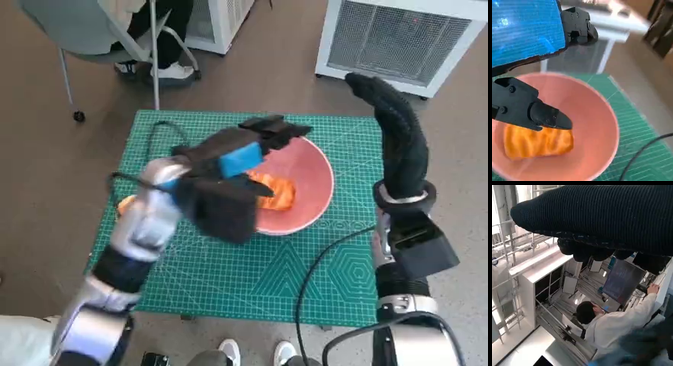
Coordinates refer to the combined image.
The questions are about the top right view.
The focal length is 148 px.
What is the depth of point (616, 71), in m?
2.082
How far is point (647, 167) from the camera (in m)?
0.278
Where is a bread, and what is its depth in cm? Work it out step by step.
Position in the image: (538, 141)
Endpoints: (503, 141), (573, 147)
Size in pixels = sqrt((573 - 503)**2 + (147 - 141)**2) = 70 px
Physical size ~ 10.1 cm
Distance = focal length * physical size / size in pixels = 148 * 10.1 / 70 = 21.4 cm
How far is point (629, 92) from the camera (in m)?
1.776
